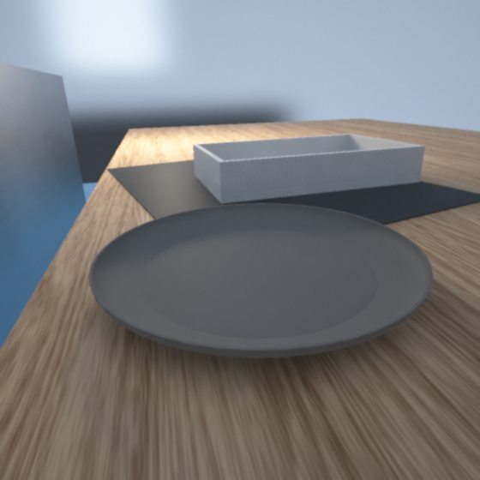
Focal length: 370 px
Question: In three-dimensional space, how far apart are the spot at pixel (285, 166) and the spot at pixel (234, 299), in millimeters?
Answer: 255

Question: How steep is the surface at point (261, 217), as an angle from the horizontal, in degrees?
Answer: 24

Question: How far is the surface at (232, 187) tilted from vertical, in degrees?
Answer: 0

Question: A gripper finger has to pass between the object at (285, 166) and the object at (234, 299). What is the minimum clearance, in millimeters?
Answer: 72

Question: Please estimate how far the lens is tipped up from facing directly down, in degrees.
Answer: 68

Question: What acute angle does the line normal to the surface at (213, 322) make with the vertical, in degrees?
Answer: 0

